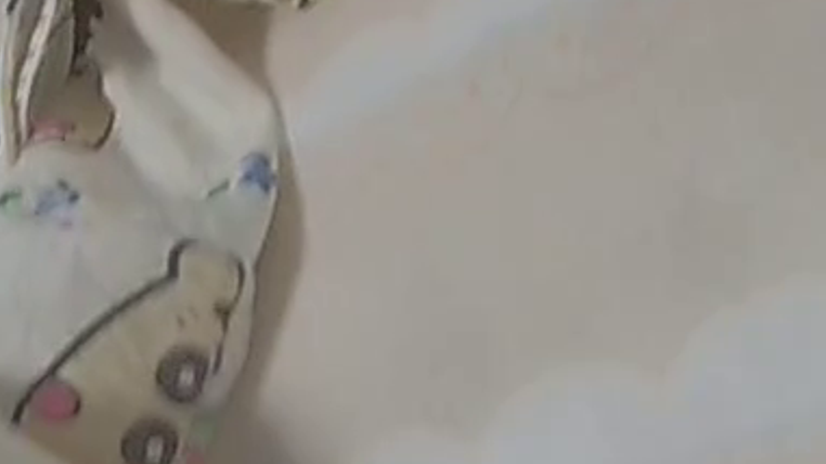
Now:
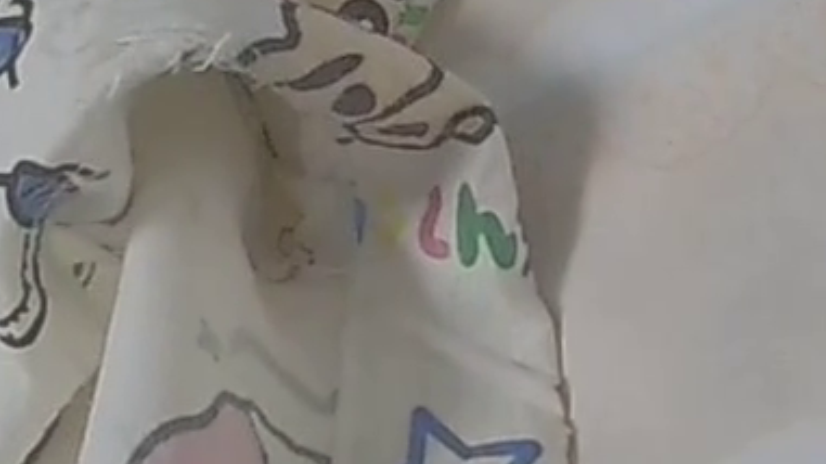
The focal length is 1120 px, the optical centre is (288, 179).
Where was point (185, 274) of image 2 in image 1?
out of view
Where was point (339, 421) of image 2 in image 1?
out of view
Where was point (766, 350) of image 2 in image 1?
out of view
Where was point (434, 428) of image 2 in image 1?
out of view
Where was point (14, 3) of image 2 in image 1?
out of view
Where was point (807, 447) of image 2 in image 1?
out of view
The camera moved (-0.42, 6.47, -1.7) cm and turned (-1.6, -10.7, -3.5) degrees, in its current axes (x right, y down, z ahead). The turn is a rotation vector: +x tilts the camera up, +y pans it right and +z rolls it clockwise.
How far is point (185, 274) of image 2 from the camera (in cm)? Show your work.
Same point in image 1: out of view, so can't triangulate
Estimated depth ≈ 14.7 cm
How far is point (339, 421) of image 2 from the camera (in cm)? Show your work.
Same point in image 1: out of view, so can't triangulate
Estimated depth ≈ 15.6 cm
